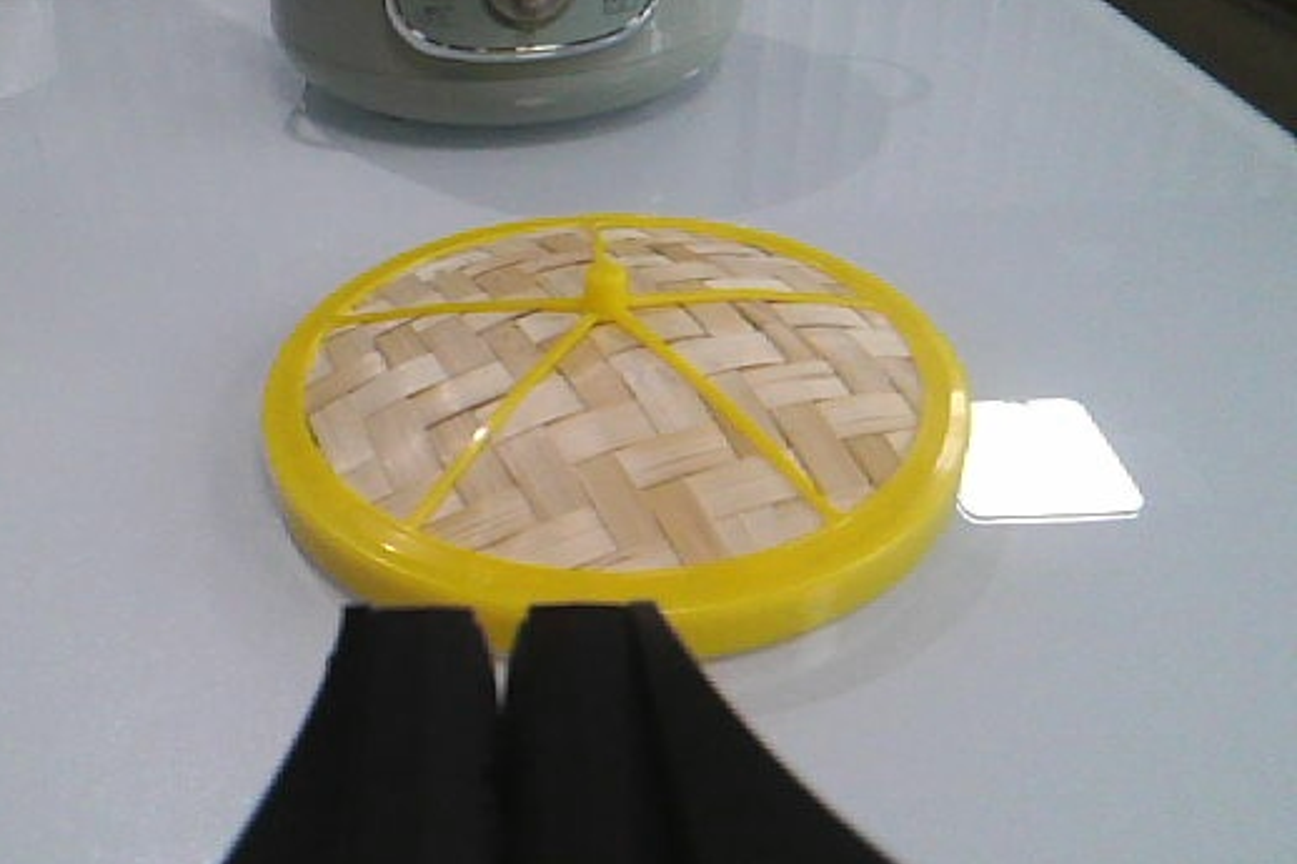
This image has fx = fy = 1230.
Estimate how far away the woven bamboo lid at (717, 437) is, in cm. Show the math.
Real span ~ 20.8 cm
Edge pixels: (265, 416), (963, 449)
Span in the image = sqrt((963 - 265)**2 + (449 - 416)**2) = 699 px
Distance = focal length * real span / span in the image = 1230 * 20.8 / 699 = 36.6 cm
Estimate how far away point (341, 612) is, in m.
0.337
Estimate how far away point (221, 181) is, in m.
0.576
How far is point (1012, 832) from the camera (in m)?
0.276
